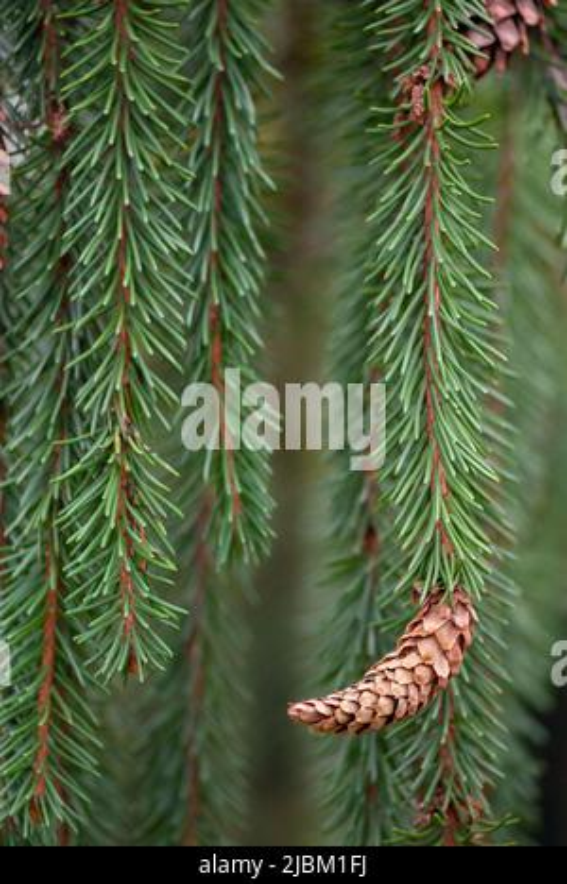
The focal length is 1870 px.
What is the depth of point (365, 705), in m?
0.682
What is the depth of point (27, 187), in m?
0.769
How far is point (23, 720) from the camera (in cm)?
75.4
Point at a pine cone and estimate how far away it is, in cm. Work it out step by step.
Position in the image: (399, 673)
Opposite edges: (318, 731), (475, 614)
Size in pixels = √((475 - 318)² + (731 - 614)²) = 196 px
Physical size ≈ 7.3 cm
Distance from the camera = focal length × physical size / size in pixels = 1870 × 7.3 / 196 = 69.6 cm
